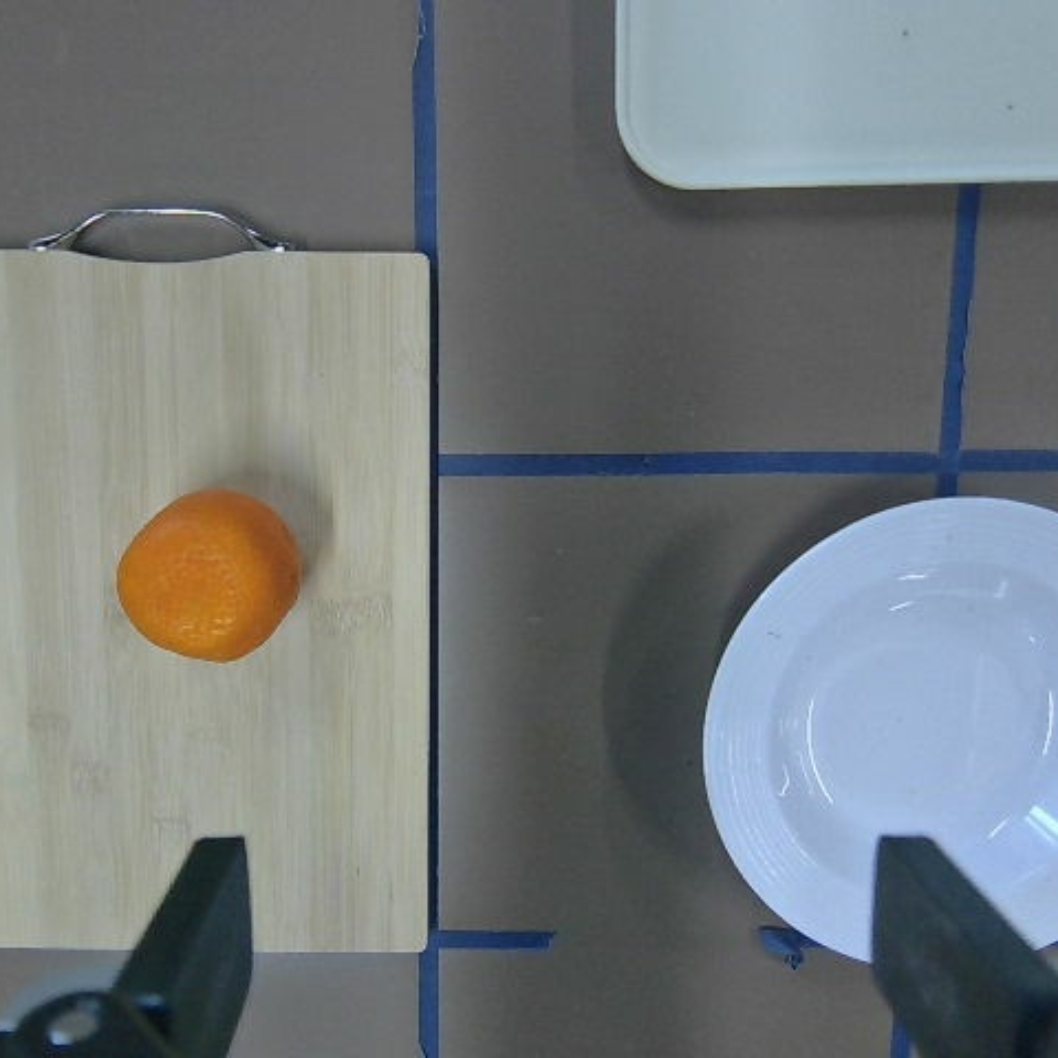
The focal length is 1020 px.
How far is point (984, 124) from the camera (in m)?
0.446
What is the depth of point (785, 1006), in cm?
52.1
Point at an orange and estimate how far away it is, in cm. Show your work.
Position in the image: (210, 576)
Endpoints: (148, 639), (276, 511)
Apparent size = √((276 − 148)² + (639 − 511)²) = 181 px
Physical size ≈ 7.7 cm
Distance = focal length × physical size ÷ apparent size = 1020 × 7.7 ÷ 181 = 43.4 cm
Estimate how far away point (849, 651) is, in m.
0.479
